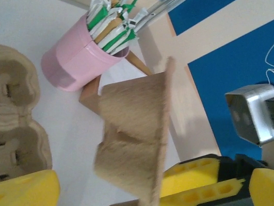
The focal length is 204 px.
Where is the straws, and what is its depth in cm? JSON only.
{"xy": [112, 21], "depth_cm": 28.8}
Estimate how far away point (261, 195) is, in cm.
8.5
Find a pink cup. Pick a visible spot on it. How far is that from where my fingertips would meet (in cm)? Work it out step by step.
Where the fingertips would meet: at (154, 179), depth: about 9.4 cm
Pink cup: at (76, 63), depth: about 37.2 cm
Ahead = object depth - fingertip depth = 37.2 - 9.4 = 27.8 cm
Right of the fingertips: about -13.9 cm
Down from the fingertips: about -10.9 cm
Total distance = sqrt(ahead^2 + right^2 + down^2) = sqrt(27.8^2 + (-13.9)^2 + (-10.9)^2) = 32.9 cm
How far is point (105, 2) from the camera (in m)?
0.283
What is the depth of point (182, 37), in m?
0.730
